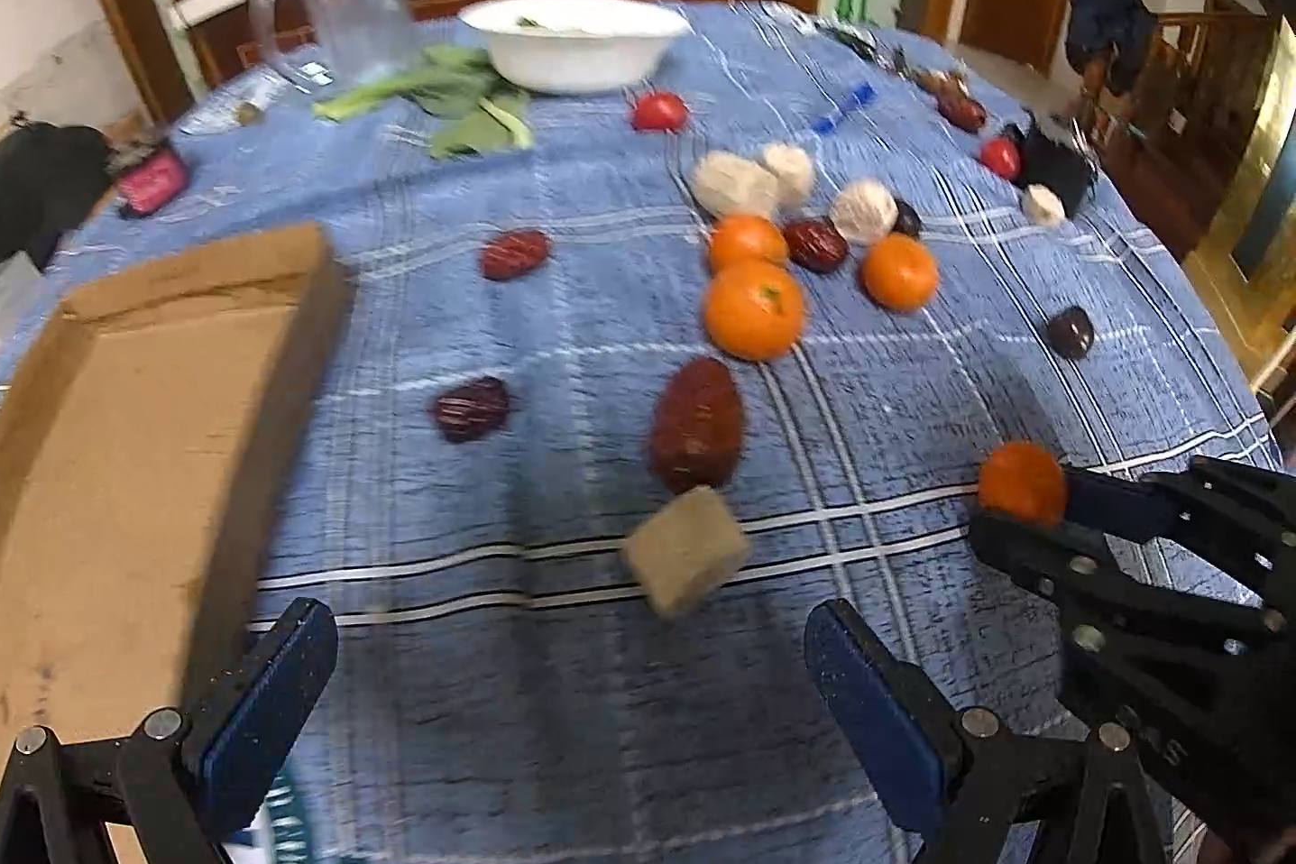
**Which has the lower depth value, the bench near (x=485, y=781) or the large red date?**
bench

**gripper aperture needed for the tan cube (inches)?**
1.1

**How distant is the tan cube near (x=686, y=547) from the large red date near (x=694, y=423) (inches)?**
1.6

